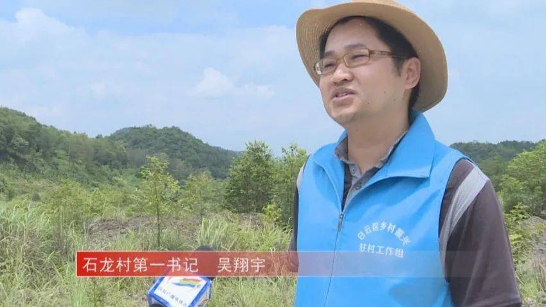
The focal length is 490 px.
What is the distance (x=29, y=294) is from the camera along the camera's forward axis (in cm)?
412

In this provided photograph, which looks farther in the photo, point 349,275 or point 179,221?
point 179,221

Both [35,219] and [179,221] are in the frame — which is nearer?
[35,219]

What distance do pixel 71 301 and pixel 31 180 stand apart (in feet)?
172

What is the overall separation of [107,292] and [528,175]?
36.4 feet

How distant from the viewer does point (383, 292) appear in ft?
4.15

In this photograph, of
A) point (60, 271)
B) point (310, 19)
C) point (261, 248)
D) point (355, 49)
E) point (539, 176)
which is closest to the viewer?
point (355, 49)

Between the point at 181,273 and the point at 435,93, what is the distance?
1079 millimetres

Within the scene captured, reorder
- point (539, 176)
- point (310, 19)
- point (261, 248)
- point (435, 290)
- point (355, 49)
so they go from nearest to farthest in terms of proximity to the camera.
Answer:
point (435, 290), point (355, 49), point (310, 19), point (261, 248), point (539, 176)

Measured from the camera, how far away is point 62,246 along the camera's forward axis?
5120 millimetres

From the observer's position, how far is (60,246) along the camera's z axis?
5.11 metres

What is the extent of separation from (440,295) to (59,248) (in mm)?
4783

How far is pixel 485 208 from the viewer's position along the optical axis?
1190 mm

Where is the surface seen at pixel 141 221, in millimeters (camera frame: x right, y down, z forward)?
(-1926, 991, 6967)

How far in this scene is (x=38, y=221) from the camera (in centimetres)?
520

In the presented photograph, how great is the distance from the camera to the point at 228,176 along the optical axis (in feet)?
32.2

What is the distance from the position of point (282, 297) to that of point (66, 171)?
6438 centimetres

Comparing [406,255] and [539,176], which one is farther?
[539,176]

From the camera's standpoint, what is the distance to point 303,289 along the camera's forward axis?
1498mm

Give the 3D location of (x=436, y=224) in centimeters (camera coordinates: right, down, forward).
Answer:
(40, 18, 123)

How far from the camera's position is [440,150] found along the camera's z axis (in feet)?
4.55

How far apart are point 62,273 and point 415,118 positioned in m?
4.13

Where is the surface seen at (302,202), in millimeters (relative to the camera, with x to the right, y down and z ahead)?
(97, 164, 1619)
